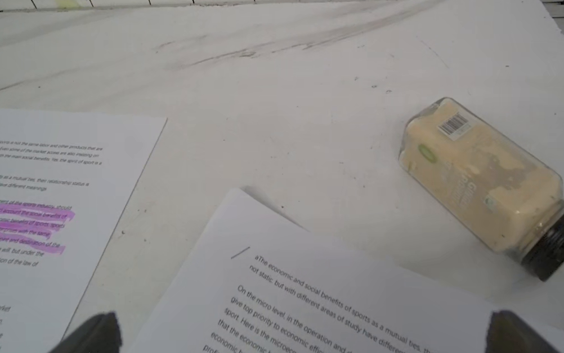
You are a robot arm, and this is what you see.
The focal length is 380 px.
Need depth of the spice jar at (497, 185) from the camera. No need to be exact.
20 centimeters.

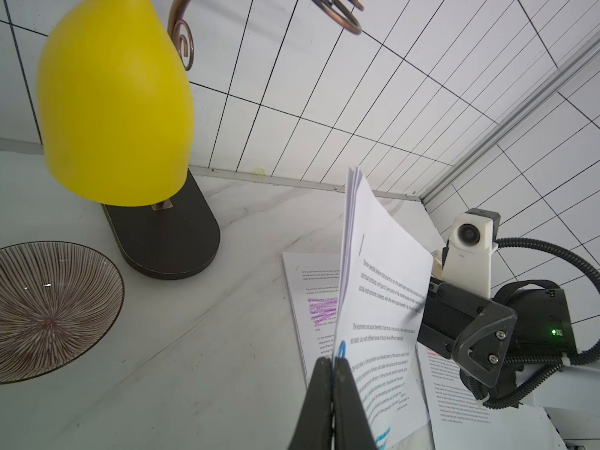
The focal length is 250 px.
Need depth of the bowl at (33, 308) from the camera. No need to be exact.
27 centimeters.

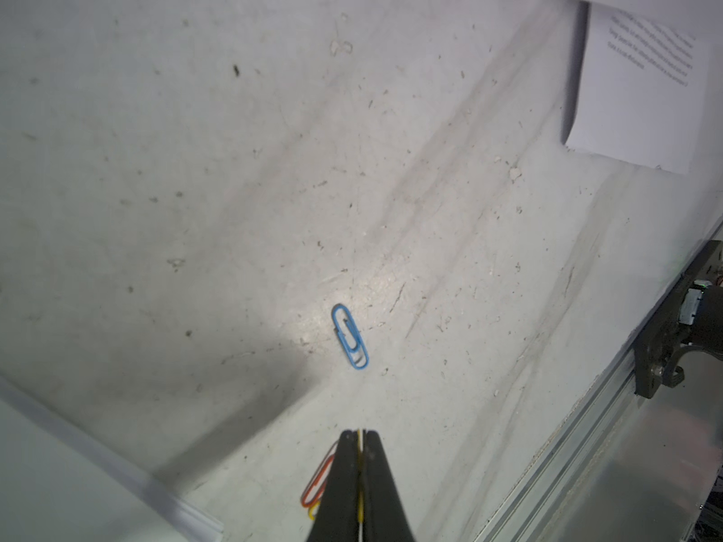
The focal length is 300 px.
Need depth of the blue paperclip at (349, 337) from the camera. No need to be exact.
12 centimeters.

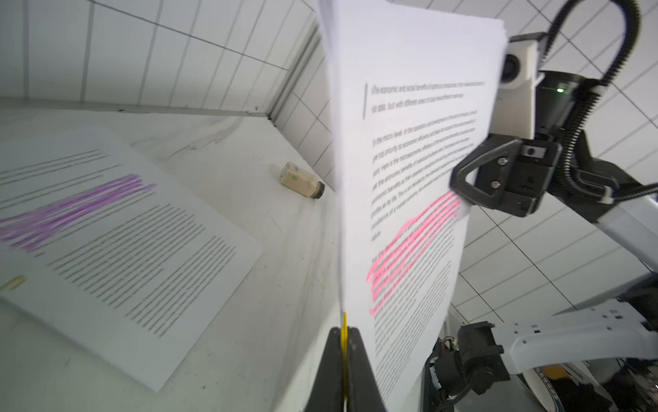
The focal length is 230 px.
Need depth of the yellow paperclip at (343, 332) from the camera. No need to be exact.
9 centimeters.

